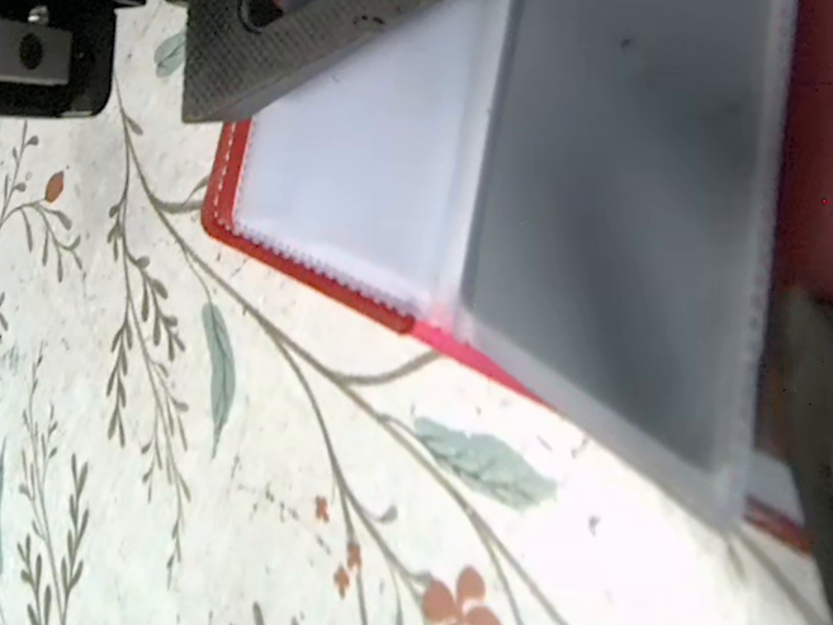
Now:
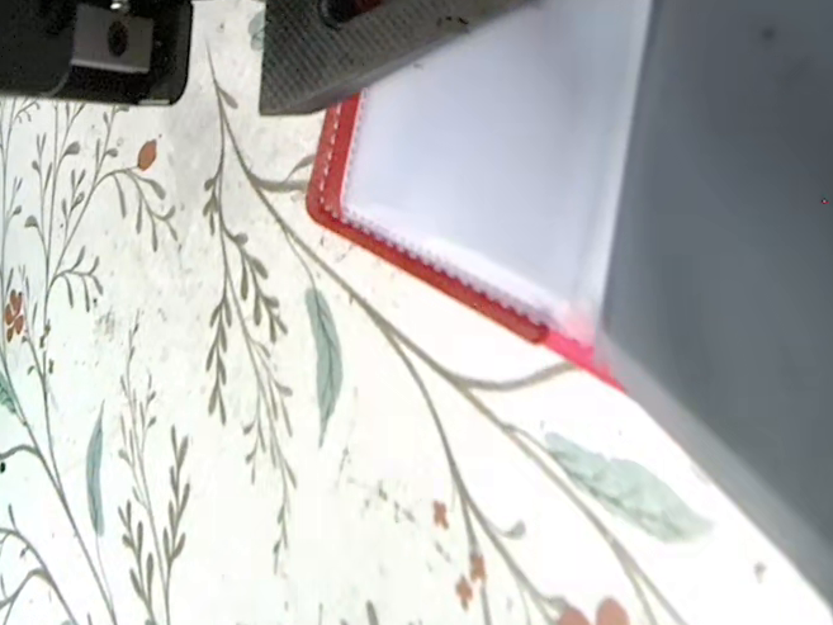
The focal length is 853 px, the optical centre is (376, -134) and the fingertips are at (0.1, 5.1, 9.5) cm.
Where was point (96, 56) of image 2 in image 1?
[3, 69]
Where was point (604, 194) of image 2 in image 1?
[464, 189]
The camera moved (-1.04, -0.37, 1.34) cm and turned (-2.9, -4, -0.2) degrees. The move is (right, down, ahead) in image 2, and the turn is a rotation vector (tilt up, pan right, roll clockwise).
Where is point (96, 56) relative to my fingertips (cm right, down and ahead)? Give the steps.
Match in image 1: (3, 69)
Lens distortion: small
Corrected for the turn = (3, 69) rotated by (2.9, 4, 0.2) degrees = (75, 18)
Parallax in y = 18 − 56 = -38 px
Pixels from centre = 18 − (-134) = 152 px
Depth = (focal length × move down − pixels from centre × move ahead) ÷ parallax = (853 × (-0.37) − 152 × 1.34) ÷ (-38) = (-315.61 − 203.68) ÷ (-38) = -519.29 ÷ (-38) = 13.7 cm
Right of the camera ≈ -4.5 cm
Down from the camera ≈ 2.8 cm
From the fingertips = (right, down, depth) − fingertips = (-4.5, 2.8, 13.7) − (0.1, 5.1, 9.5) = (-4.6, -2.3, 4.2) cm
Between the fingers? no
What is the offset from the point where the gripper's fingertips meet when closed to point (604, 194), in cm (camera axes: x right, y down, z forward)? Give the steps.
Match in image 1: (464, 189)
Lens distortion: small
Corrected for the turn = (464, 189) rotated by (2.9, 4, 0.2) degrees = (522, 144)
Parallax in x = 522 − 604 = -82 px
Pixels from centre = 522 − 376 = 146 px
Depth = (focal length × move right − pixels from centre × move ahead) ÷ parallax = (853 × (-1.04) − 146 × 1.34) ÷ (-82) = (-887.12 − 195.64) ÷ (-82) = -1082.76 ÷ (-82) = 13.2 cm
Right of the camera ≈ 3.5 cm
Down from the camera ≈ 4.7 cm
From the fingertips = (right, down, depth) − fingertips = (3.5, 4.7, 13.2) − (0.1, 5.1, 9.5) = (3.4, -0.4, 3.7) cm
Between the fingers? no
